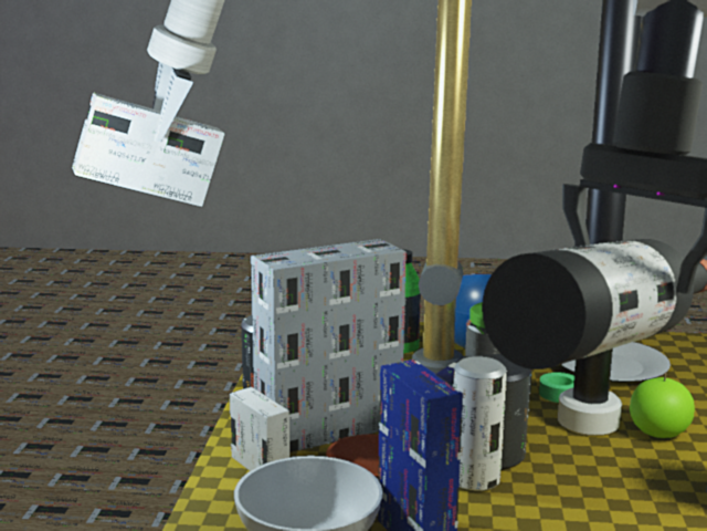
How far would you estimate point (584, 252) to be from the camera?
26.79 inches

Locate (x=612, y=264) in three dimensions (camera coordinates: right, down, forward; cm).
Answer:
(17.6, 0.0, 68.4)

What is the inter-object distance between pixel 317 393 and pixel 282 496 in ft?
0.516

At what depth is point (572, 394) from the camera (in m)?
1.205

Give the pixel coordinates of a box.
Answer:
[145, 159]

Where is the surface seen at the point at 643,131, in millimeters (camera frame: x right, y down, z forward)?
(209, -97, 725)

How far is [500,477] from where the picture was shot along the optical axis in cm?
108.6

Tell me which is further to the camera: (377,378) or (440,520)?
(377,378)

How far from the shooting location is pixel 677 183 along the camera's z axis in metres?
0.727

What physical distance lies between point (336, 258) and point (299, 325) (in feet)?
0.276

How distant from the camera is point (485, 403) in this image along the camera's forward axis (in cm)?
102.2

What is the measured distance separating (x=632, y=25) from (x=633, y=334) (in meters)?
0.487

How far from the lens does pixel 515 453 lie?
43.22 inches

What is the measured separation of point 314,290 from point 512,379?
9.16 inches

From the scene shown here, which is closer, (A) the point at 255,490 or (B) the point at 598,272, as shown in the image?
(B) the point at 598,272

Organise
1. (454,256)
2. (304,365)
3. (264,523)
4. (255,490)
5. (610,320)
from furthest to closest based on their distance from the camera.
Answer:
(454,256)
(304,365)
(255,490)
(264,523)
(610,320)

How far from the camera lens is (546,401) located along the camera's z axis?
1.276 meters

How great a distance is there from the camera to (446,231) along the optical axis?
1259 mm
